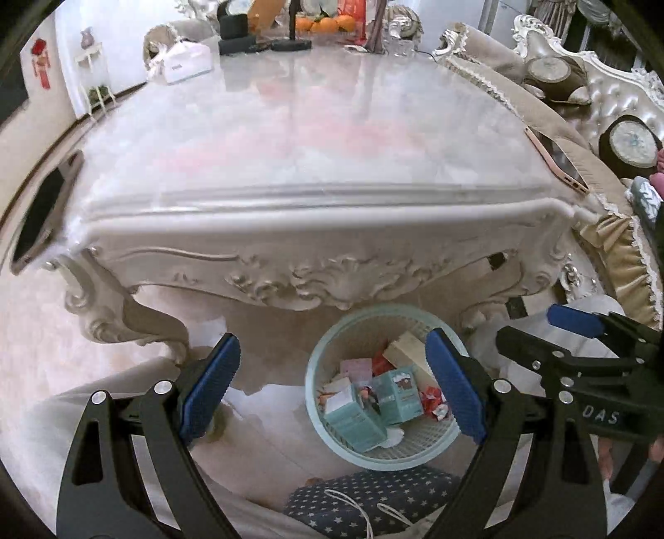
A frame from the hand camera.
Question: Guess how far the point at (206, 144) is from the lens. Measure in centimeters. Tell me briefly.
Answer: The z-distance from the camera to the point at (206, 144) is 16.9 centimeters.

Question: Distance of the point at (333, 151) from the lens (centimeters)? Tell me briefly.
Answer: The estimated depth of the point at (333, 151) from the camera is 16.6 centimeters.

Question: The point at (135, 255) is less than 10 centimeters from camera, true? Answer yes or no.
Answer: no

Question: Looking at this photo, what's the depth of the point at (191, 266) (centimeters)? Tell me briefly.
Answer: The camera is separated from the point at (191, 266) by 23.2 centimeters.

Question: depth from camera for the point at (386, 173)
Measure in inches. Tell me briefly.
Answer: The z-distance from the camera to the point at (386, 173) is 6.2 inches.

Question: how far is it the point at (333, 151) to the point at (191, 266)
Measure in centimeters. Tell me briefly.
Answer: Between the point at (333, 151) and the point at (191, 266), the distance is 17.8 centimeters.

